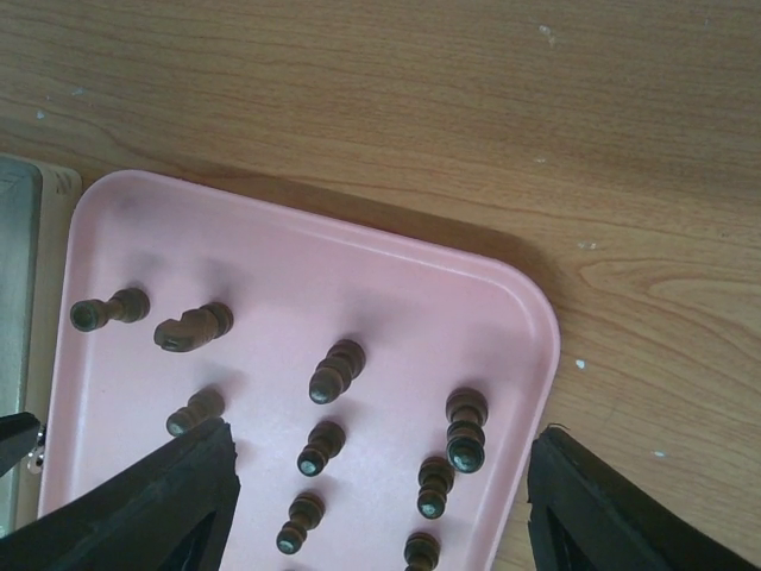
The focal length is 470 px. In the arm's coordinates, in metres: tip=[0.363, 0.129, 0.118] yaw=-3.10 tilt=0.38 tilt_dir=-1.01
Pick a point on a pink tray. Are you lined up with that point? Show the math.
Pink tray: at (445, 320)
Where the gripper would land: (436, 336)
Offset right in the image ≈ 0.003 m
Offset up in the image ≈ 0.007 m
Image right, in the arm's axes = (cos(yaw), sin(yaw)) = (cos(-3.10), sin(-3.10)) = (-0.999, -0.042)
Image up, in the arm's axes = (-sin(yaw), cos(yaw)) = (0.042, -0.999)
Move = offset right * image right + offset up * image up = 0.003 * (-0.999, -0.042) + 0.007 * (0.042, -0.999) = (-0.003, -0.007) m
New position = tip + move = (0.363, 0.129) + (-0.003, -0.007) = (0.360, 0.122) m
Length of the move = sqrt((-0.003)^2 + (-0.007)^2) = 0.008 m
Lined up (within 0.02 m)? 0.008 < 0.02, so yes
